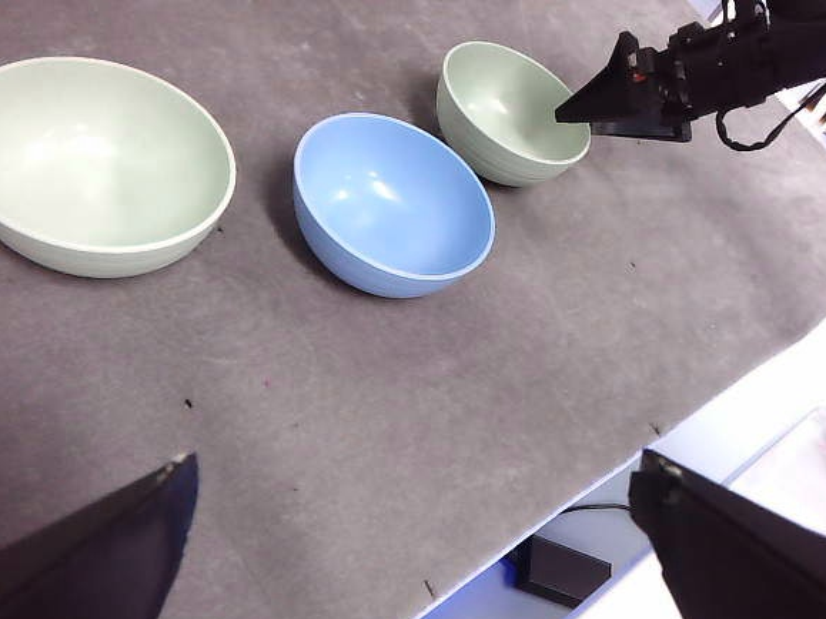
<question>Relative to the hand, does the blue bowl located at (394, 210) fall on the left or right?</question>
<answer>Left.</answer>
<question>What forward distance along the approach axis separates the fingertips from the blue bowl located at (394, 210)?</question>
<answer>14.1 inches.</answer>
